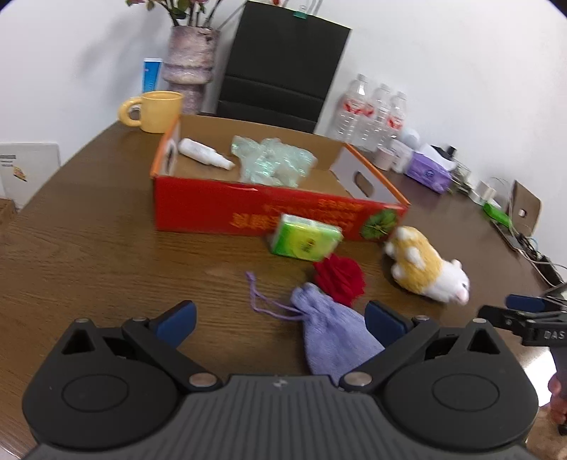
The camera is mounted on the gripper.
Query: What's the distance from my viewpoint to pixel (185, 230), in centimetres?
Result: 28.5 cm.
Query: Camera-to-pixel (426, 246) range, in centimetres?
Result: 30.3 cm.
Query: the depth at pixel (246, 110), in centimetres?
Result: 58.5 cm.
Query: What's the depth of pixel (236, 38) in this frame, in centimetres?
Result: 46.9 cm.
